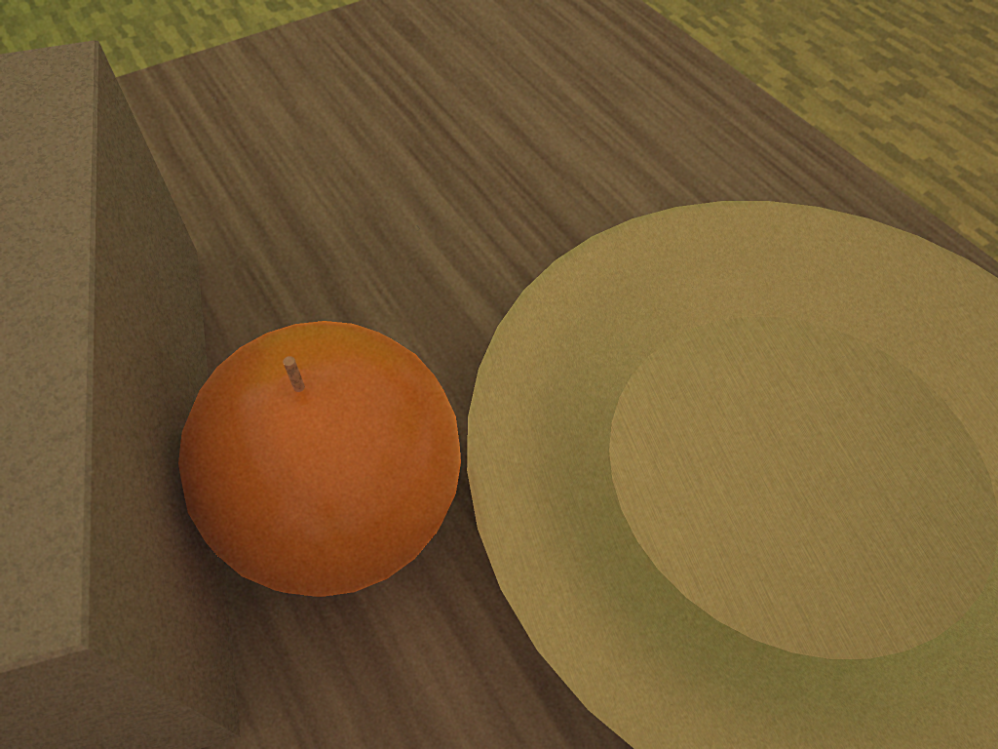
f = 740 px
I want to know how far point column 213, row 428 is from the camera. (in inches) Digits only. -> 6.5
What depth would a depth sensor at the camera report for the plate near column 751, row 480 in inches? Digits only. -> 8.7
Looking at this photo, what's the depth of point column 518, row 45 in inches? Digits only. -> 14.0
